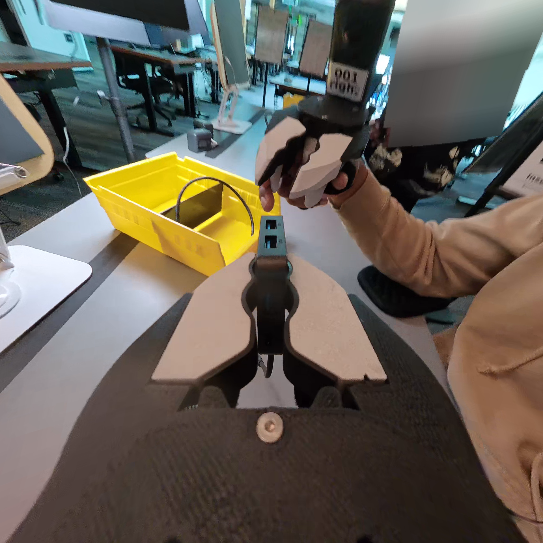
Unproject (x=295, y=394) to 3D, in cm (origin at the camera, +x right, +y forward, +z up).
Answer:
(3.0, 29.4, -15.9)

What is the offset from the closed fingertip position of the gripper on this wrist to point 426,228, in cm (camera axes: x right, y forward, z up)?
(26.5, 24.4, 6.4)

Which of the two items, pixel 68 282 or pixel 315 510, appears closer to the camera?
pixel 315 510

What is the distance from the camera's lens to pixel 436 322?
49.3 cm

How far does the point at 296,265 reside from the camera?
0.113m

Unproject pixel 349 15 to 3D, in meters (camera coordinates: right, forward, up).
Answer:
(0.062, 0.182, 0.205)

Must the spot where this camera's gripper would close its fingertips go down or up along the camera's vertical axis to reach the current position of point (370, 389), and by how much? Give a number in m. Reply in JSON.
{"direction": "down", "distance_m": 0.041}

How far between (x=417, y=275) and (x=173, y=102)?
505.9 cm

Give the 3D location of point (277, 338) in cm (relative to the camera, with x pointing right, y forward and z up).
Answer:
(0.3, 11.4, -3.4)

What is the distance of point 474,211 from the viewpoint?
792 millimetres

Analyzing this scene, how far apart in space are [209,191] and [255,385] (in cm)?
38.3

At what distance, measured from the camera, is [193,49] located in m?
3.057

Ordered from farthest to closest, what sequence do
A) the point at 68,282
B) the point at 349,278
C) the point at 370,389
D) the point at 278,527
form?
1. the point at 349,278
2. the point at 68,282
3. the point at 370,389
4. the point at 278,527

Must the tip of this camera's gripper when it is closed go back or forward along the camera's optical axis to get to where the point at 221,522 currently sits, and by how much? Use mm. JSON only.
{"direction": "back", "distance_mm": 106}

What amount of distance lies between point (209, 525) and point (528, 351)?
39.8 cm

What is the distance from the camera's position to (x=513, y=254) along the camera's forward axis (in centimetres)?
32.5

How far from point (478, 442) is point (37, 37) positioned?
6.366m

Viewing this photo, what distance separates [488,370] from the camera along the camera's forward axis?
292 mm

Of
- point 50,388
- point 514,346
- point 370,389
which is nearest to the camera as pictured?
point 370,389

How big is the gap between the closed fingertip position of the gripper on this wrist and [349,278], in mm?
363

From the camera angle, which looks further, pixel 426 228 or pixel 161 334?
pixel 426 228

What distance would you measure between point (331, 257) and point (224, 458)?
489mm

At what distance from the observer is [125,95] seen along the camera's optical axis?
12.689 ft

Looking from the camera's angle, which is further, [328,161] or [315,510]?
[328,161]

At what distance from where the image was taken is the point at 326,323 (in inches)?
3.18

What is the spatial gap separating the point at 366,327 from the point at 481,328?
1.156 feet

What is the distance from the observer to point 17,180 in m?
0.265
